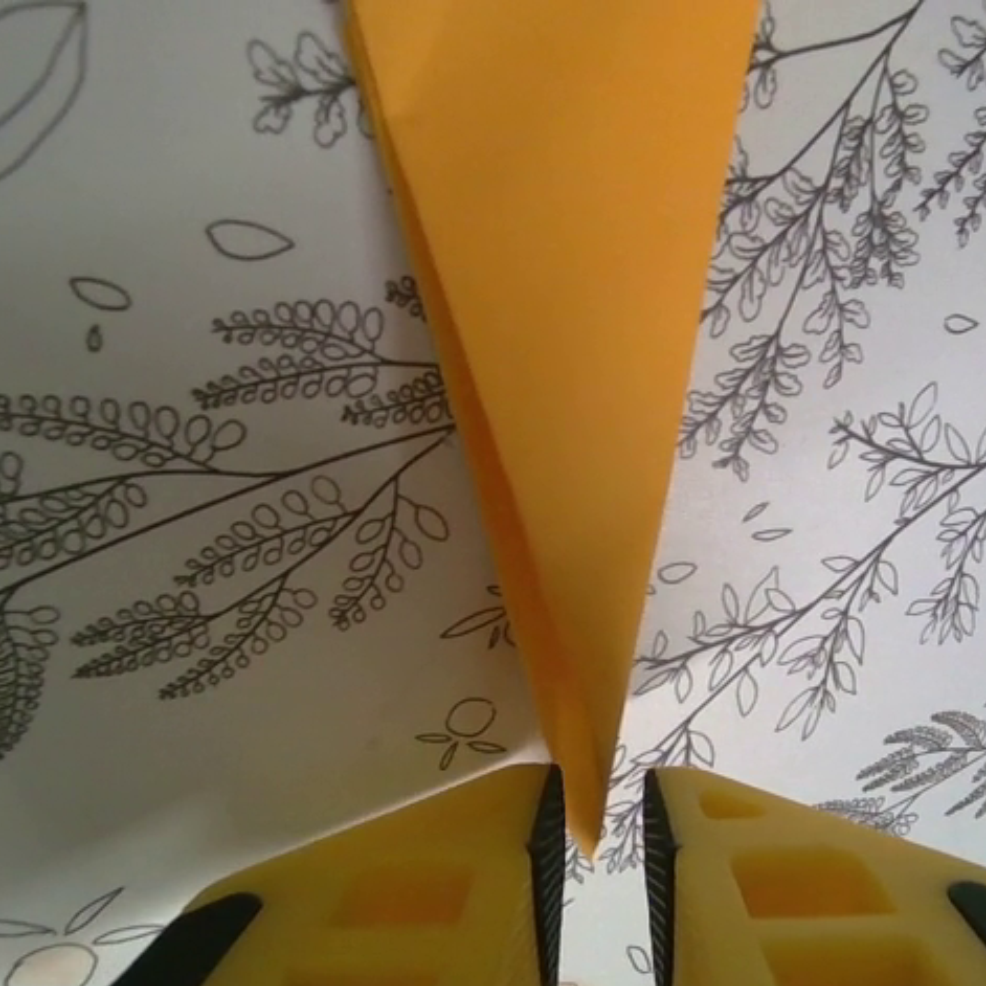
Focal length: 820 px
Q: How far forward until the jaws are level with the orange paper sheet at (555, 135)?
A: 1.7 cm
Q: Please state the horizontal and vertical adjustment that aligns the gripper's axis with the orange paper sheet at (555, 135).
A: left 0.5 cm, up 7.0 cm
